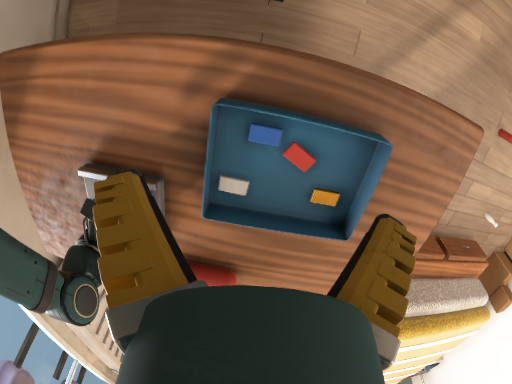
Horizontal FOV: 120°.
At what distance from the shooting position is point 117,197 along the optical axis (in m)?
0.084

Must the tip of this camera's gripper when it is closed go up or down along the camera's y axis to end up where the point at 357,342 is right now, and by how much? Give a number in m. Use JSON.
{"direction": "down", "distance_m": 0.017}

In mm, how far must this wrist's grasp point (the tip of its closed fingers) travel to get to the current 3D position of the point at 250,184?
349

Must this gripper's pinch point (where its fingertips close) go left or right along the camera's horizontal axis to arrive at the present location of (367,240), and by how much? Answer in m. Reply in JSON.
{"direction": "right", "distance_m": 0.045}

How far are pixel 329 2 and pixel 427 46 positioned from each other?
56.3 cm

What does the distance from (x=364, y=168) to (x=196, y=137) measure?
0.318 metres

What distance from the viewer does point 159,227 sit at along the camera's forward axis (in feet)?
0.258

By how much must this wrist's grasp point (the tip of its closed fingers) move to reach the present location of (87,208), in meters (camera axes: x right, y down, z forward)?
(-0.217, 0.008, 0.143)

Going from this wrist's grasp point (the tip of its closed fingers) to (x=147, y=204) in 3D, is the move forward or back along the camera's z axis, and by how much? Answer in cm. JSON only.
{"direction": "back", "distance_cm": 3.2}

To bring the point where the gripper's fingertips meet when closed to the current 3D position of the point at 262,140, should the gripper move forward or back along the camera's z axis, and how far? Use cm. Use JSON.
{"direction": "forward", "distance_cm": 29.0}

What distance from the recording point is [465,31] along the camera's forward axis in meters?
0.784

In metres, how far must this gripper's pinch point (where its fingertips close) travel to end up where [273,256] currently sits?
0.480

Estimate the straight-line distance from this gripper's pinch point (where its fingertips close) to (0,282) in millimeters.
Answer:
252

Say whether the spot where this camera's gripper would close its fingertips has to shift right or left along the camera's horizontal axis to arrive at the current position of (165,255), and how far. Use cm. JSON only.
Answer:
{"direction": "left", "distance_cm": 2.8}

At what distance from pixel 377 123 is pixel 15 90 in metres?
0.808

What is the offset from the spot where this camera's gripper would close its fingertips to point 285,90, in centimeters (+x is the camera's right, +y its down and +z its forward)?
(4.6, -17.7, 25.3)

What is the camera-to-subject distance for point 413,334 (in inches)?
41.78

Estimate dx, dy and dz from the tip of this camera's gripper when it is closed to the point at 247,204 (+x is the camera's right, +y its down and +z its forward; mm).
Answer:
(-19, 12, 373)

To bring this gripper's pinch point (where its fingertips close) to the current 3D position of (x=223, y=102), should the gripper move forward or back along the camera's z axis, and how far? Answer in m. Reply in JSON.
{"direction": "forward", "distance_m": 0.229}

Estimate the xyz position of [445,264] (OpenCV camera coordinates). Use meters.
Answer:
(1.335, 0.511, 1.311)
